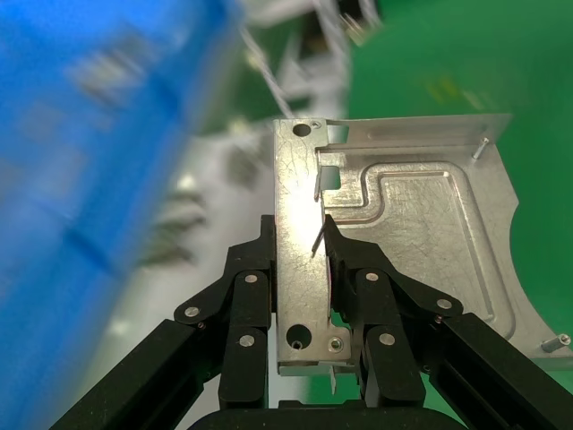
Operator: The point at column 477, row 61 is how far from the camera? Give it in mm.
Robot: About 586 millimetres
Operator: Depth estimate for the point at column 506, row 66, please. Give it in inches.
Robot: About 21.9 inches
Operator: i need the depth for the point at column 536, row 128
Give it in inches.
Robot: About 18.8 inches
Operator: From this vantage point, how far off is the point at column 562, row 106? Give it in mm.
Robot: About 482 millimetres
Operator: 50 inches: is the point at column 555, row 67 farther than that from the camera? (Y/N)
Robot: N
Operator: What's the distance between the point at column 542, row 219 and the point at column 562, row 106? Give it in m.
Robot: About 0.170 metres
